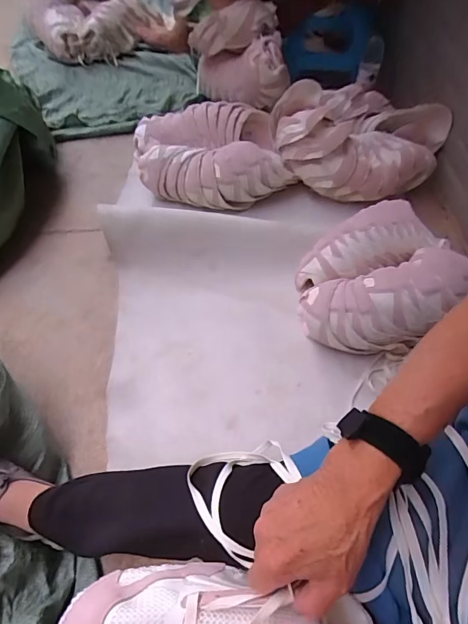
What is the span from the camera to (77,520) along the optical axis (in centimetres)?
51.7

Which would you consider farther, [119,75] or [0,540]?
[119,75]

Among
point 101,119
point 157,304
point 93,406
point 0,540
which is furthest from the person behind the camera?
point 101,119

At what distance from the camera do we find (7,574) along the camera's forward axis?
553 millimetres

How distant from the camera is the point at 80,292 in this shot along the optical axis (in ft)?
3.467

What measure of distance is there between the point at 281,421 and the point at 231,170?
0.664 meters

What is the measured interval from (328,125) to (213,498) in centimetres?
101.0

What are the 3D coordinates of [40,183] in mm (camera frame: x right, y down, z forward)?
(-539, -352, 1228)

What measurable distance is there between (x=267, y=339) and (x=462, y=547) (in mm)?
602

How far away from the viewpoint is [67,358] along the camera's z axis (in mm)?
868

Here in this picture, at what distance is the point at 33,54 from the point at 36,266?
137.6cm

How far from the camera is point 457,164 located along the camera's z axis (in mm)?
1199

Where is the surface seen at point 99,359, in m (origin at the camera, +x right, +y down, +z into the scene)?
(-0.280, 0.102, 0.873)

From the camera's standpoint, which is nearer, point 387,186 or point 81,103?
point 387,186

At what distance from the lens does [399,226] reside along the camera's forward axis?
878 millimetres

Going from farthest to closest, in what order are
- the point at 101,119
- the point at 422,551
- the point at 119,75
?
the point at 119,75 → the point at 101,119 → the point at 422,551

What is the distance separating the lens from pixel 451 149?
1193 mm

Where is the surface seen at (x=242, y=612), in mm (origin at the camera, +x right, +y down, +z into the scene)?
(6, 224, 292)

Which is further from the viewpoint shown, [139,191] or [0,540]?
[139,191]

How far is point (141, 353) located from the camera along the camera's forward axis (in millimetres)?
874

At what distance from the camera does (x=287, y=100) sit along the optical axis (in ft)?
3.886

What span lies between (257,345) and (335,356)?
16.3 cm

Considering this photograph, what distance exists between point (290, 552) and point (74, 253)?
40.33 inches
